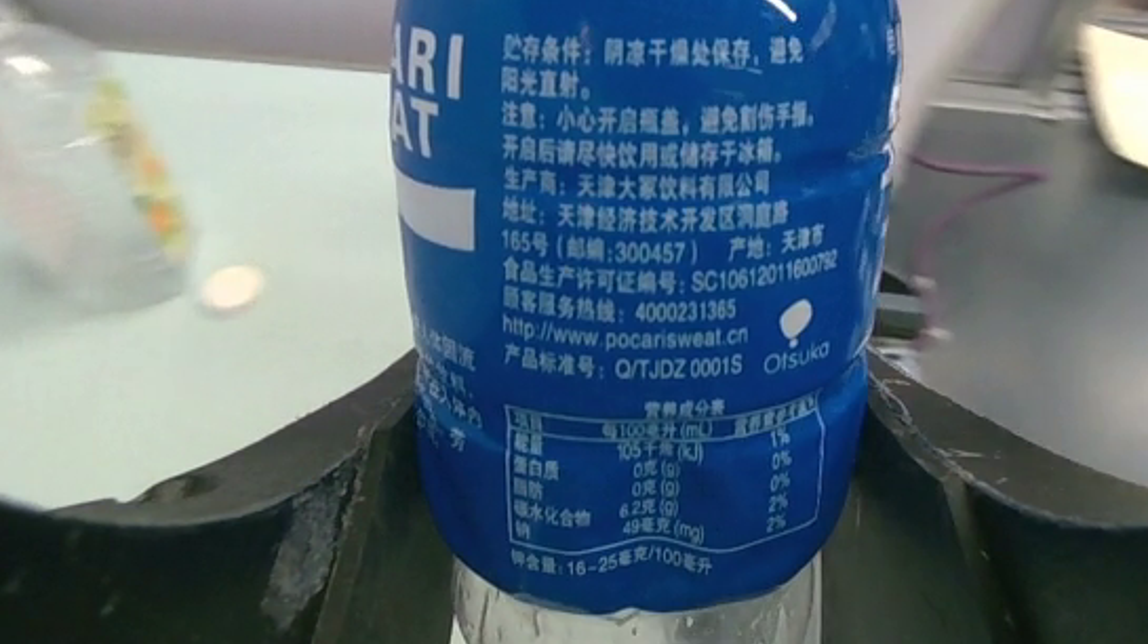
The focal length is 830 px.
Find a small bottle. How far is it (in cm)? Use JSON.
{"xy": [645, 64], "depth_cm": 7.7}
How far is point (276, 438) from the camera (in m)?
0.09
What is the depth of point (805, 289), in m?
0.09
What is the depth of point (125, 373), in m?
0.55
